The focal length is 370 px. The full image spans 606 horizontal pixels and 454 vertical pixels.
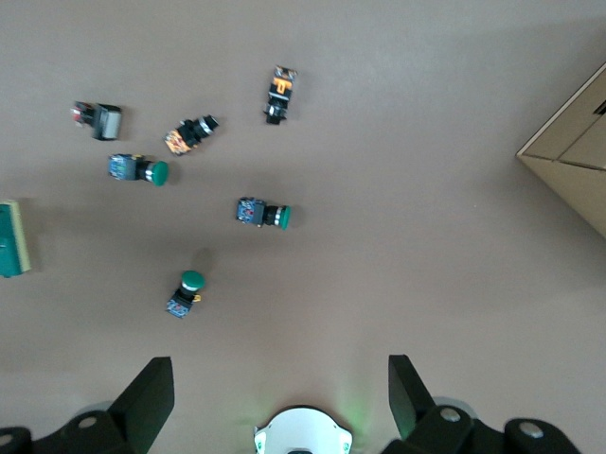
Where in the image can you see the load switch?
(11,241)

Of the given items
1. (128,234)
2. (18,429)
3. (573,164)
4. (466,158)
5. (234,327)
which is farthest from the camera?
(234,327)

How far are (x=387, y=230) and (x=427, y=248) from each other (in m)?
0.073

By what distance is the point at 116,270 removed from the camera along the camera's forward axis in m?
0.620

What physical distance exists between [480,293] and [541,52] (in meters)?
0.371

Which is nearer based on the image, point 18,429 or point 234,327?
point 18,429

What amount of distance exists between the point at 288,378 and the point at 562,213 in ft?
1.770

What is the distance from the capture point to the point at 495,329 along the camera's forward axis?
63.1cm

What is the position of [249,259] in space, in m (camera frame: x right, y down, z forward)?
(-0.092, 0.051, 0.606)

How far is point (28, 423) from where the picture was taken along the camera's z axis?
0.730 meters

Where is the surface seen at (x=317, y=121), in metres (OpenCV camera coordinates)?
(0.018, -0.157, 0.536)

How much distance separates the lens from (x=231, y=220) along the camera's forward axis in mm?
587

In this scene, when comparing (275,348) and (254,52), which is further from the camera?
(275,348)

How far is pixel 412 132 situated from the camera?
0.536m

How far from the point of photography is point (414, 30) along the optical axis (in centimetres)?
49.5

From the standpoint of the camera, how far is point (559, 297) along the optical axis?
0.609m

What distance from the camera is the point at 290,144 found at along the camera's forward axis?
547mm

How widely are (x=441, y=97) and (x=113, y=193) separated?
52.0cm
